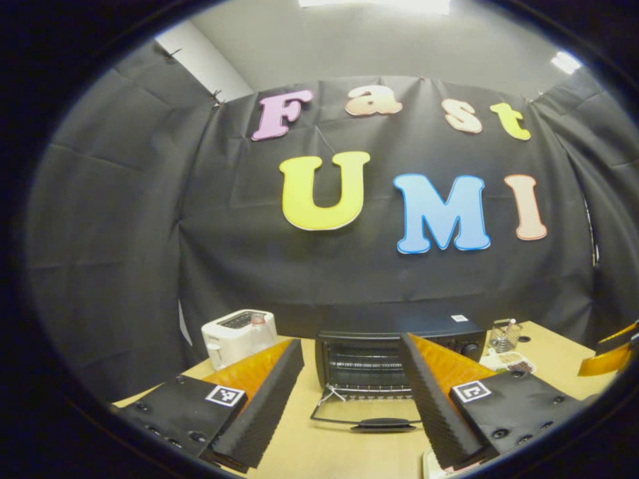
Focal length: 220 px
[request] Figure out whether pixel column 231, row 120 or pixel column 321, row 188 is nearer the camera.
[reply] Closer: pixel column 321, row 188
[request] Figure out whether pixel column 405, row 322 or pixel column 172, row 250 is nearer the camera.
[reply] Closer: pixel column 405, row 322
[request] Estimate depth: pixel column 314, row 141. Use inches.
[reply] It's 32.8 inches away.
